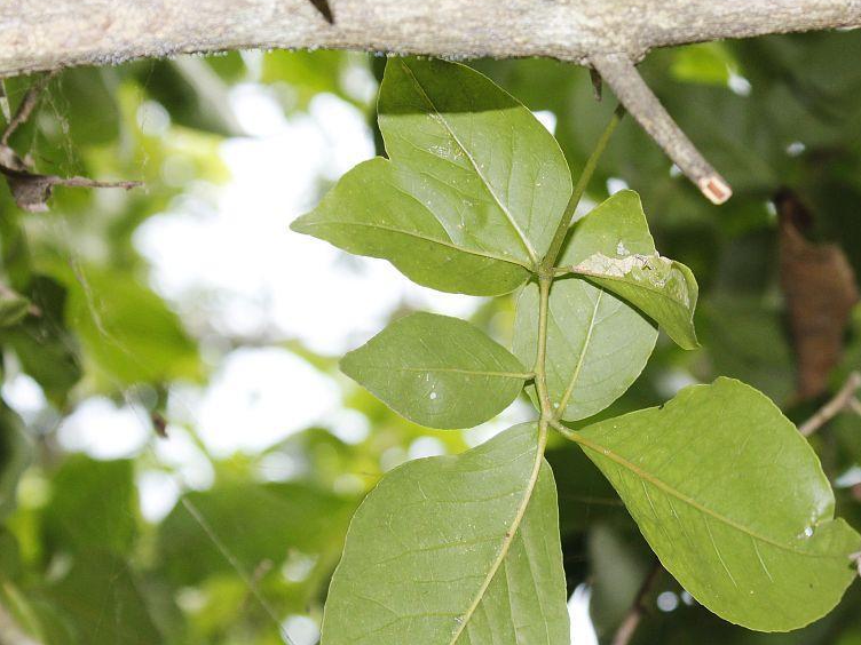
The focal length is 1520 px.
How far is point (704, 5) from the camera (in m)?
0.254
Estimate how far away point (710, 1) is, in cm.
25.4
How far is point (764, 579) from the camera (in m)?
0.253
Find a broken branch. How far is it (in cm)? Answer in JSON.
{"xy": [658, 124], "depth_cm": 24.5}
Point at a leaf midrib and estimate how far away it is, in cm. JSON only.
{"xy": [679, 495], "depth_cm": 26.1}
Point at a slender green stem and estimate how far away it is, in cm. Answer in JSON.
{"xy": [579, 191], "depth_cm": 25.9}
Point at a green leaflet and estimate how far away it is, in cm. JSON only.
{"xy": [731, 504], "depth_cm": 25.6}
